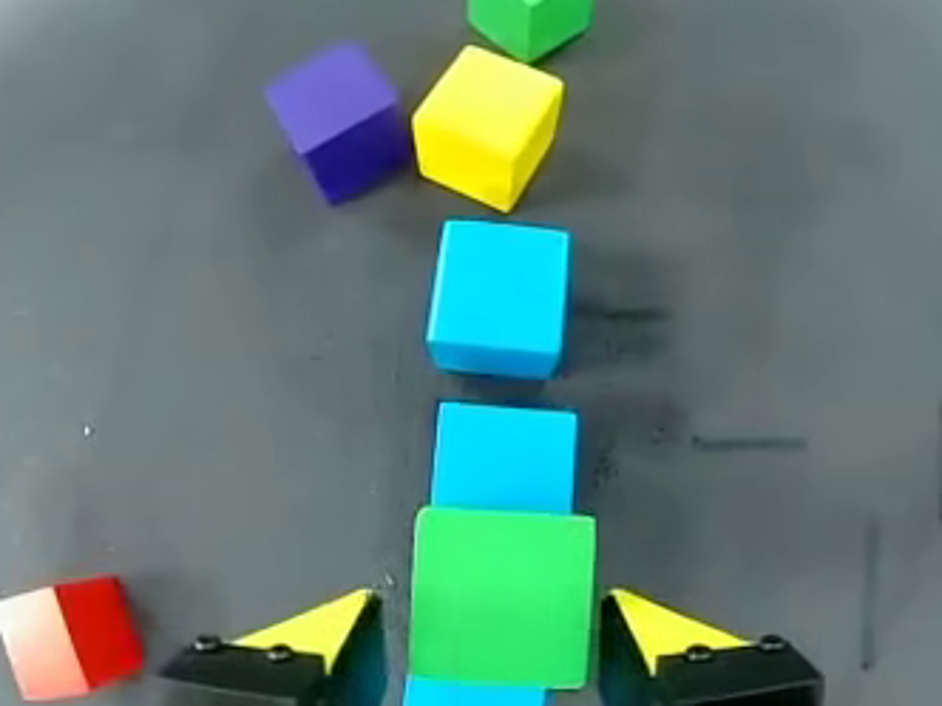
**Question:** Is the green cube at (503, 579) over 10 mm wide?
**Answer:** Yes.

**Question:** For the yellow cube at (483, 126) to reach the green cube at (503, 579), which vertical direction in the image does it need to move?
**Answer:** Down.

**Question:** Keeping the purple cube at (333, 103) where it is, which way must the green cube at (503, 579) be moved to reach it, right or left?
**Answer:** Left.

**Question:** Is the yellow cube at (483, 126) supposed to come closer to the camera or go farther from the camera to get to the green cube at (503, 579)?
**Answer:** Closer.

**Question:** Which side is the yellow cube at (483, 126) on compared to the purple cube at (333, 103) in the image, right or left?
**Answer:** Right.

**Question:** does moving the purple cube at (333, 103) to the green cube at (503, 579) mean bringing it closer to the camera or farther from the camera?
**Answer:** Closer.

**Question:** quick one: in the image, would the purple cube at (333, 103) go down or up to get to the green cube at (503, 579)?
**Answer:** Down.

